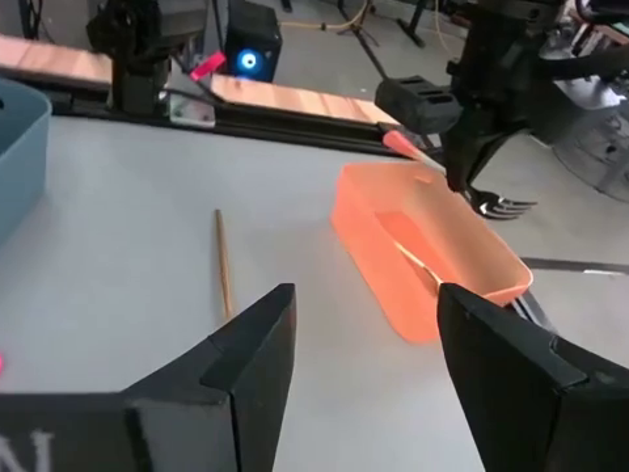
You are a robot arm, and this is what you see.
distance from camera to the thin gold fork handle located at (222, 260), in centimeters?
38.0 centimeters.

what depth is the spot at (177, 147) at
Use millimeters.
482 millimeters.

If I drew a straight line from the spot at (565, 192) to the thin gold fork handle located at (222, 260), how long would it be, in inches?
110.2 inches.

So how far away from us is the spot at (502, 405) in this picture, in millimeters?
75 millimeters.

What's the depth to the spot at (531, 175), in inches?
104.1 inches.

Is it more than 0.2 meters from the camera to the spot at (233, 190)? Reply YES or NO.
YES.

